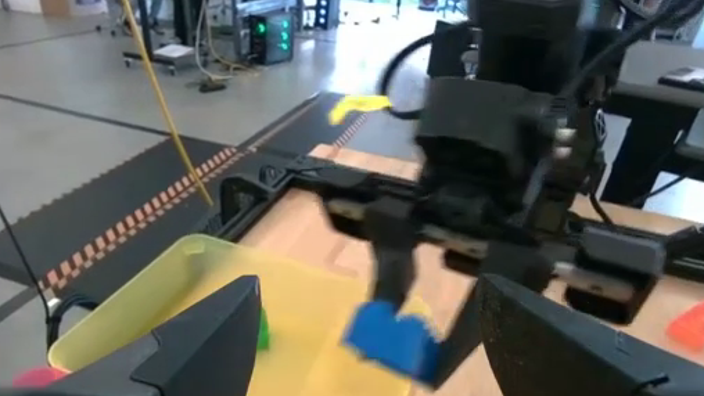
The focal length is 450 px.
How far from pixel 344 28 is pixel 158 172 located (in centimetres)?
432.8

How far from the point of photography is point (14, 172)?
2324 millimetres

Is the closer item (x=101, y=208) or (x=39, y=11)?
(x=101, y=208)

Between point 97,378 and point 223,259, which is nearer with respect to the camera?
point 97,378

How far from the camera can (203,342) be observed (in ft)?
0.231

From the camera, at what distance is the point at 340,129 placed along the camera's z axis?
3.316 meters

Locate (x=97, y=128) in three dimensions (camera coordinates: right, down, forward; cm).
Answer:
(-171.9, -47.3, 294.9)

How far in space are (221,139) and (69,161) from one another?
90.9 cm

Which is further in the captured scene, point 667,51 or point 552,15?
point 667,51

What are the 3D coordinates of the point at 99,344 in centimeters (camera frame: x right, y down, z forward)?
(-20.4, 11.8, 34.2)

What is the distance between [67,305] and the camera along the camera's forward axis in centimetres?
120.5

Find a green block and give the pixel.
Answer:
(264,333)

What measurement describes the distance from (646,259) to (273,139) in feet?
9.730

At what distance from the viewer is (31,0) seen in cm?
540.0

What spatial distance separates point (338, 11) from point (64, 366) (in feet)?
20.001

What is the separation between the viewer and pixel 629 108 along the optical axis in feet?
2.752

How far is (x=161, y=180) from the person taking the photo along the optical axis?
7.838 feet

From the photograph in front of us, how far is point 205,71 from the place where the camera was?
4252mm
